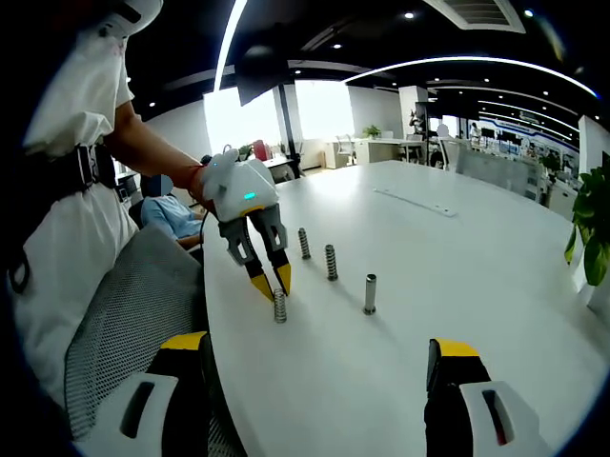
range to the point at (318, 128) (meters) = 4.396
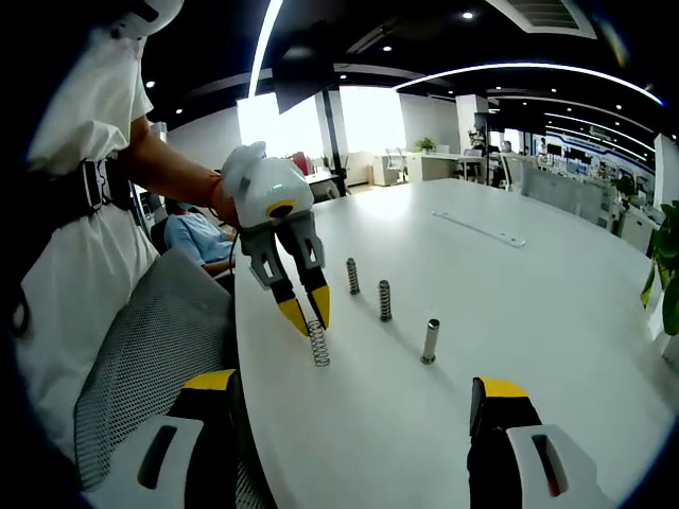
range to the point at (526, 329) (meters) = 0.224
